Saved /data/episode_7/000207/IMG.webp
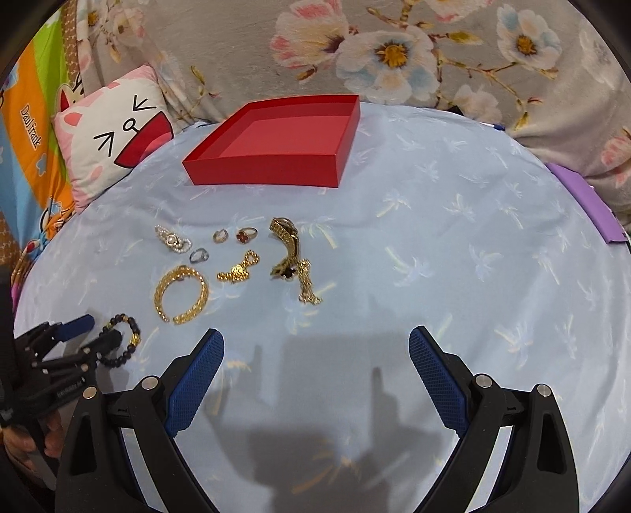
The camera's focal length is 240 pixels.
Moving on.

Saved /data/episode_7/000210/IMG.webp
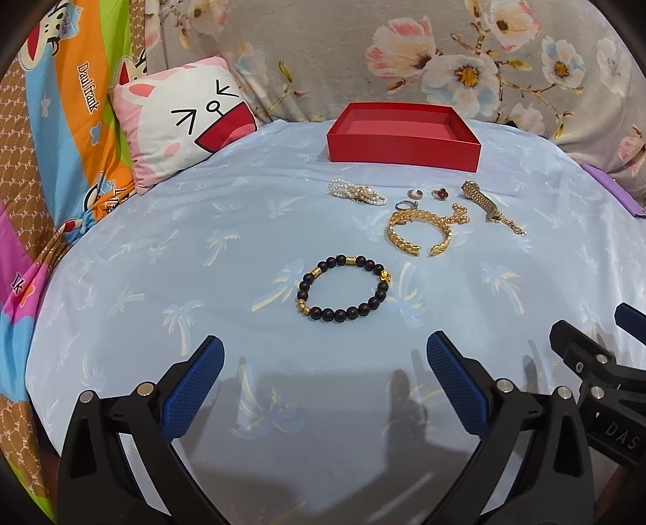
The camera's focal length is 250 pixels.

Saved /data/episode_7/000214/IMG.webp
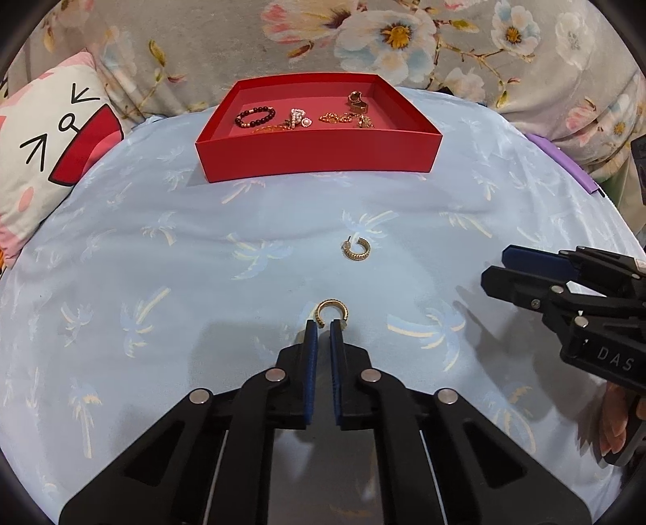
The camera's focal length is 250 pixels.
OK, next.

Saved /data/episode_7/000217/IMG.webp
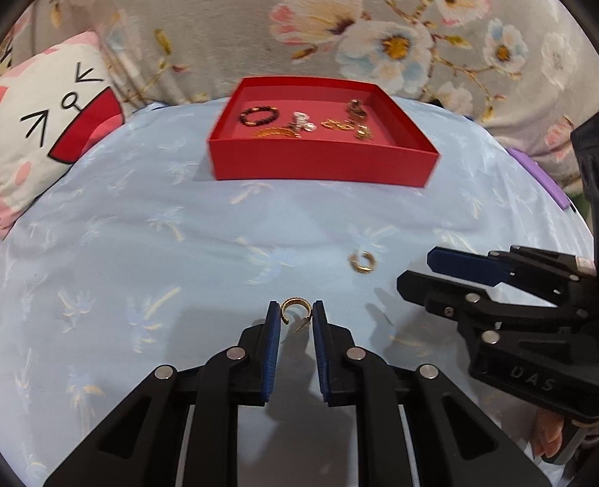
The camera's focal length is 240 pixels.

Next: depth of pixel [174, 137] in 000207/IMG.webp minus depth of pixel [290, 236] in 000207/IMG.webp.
Approximately 27.9 centimeters.

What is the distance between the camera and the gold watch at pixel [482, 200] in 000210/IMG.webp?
That's 24.5 centimeters.

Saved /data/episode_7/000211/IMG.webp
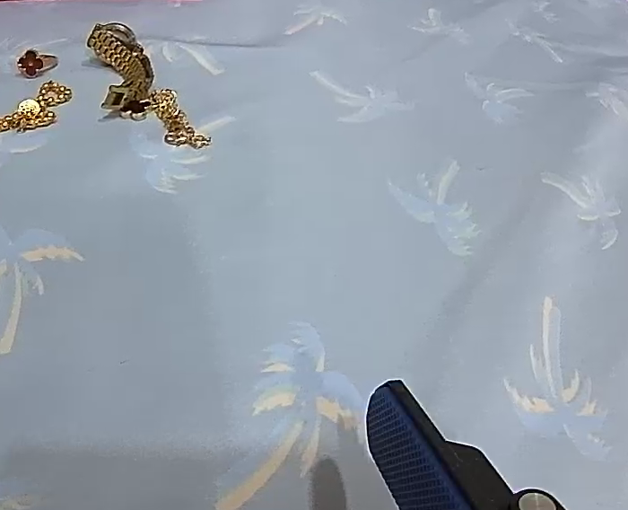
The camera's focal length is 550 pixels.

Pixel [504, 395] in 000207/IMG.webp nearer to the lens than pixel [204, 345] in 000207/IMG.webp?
yes

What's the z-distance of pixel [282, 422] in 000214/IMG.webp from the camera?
Somewhere near 6.4 centimeters.

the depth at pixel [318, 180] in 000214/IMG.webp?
It's 22.4 centimeters away.

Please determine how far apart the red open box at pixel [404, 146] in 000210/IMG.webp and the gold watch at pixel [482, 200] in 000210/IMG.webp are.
Straight line: 14.6 centimeters.

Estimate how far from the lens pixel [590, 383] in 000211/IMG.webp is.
Maybe 16.7 centimeters.

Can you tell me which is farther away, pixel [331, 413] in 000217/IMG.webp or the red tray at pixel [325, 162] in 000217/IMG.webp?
The red tray at pixel [325, 162] in 000217/IMG.webp is the farther one.

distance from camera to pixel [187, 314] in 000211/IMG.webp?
I'd estimate 16.2 centimeters.

